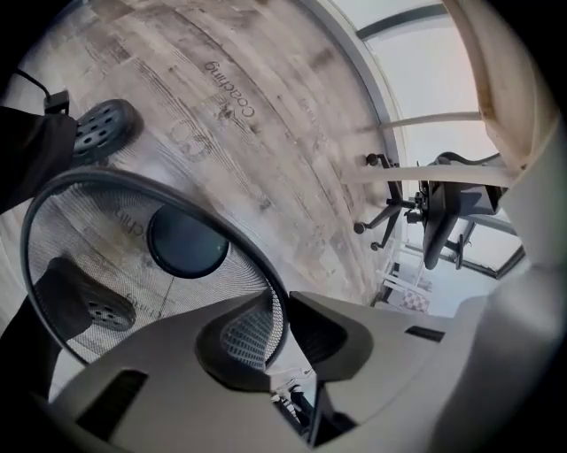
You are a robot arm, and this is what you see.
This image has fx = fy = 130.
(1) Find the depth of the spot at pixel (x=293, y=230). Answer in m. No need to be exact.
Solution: Its depth is about 0.45m.
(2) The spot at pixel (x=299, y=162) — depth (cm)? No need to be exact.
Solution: Approximately 40cm.
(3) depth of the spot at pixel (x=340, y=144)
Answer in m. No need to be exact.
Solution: About 0.48m.
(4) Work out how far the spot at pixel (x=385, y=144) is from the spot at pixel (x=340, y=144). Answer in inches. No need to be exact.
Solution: Close to 25in.
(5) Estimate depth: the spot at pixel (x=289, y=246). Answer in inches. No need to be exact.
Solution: Maybe 18in.
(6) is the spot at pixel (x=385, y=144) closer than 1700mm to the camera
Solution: Yes.
